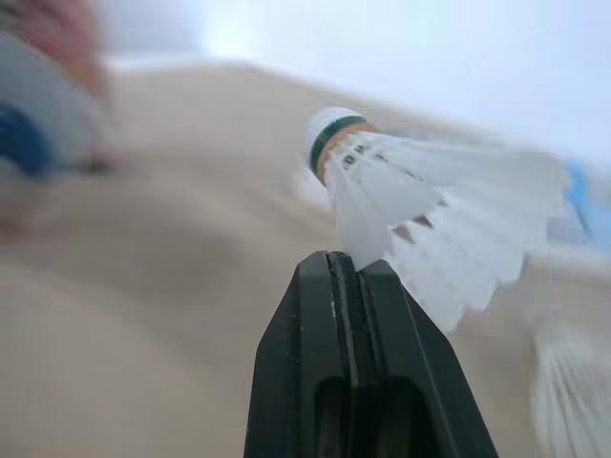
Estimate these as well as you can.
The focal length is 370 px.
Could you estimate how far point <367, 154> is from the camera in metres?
About 0.110 meters from the camera.
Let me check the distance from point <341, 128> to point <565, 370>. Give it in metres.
It's about 0.194 meters.
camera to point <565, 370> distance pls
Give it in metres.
0.207 meters or so.
